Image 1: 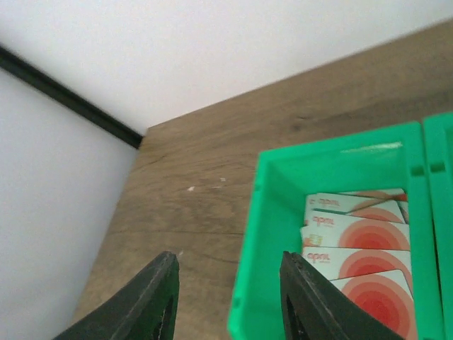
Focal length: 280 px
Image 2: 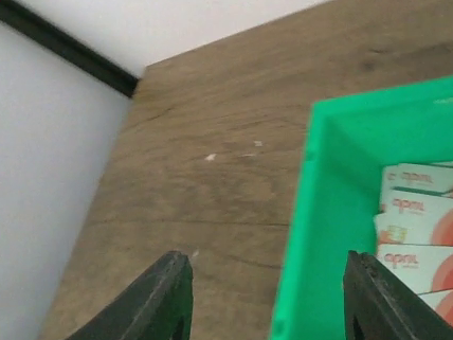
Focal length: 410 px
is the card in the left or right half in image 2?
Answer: right
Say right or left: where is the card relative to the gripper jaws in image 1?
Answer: right
